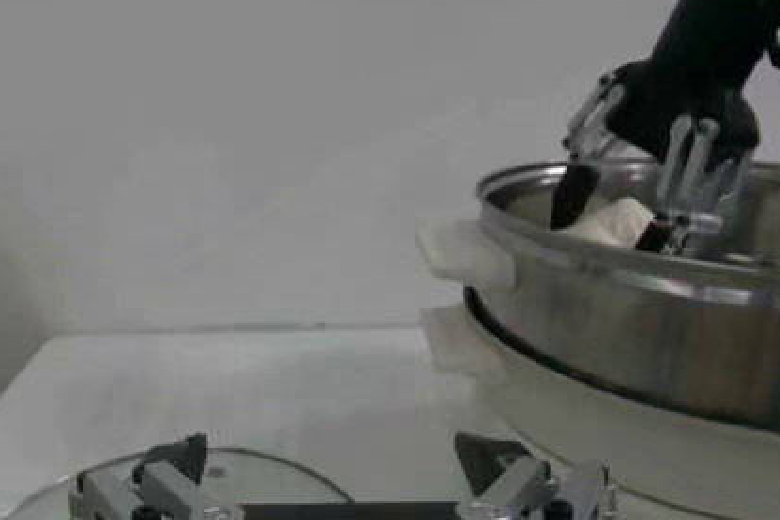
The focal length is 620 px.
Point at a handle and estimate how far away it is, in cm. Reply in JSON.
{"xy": [469, 260], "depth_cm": 35.7}
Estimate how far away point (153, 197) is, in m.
0.676
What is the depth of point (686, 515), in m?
0.309
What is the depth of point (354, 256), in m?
0.701
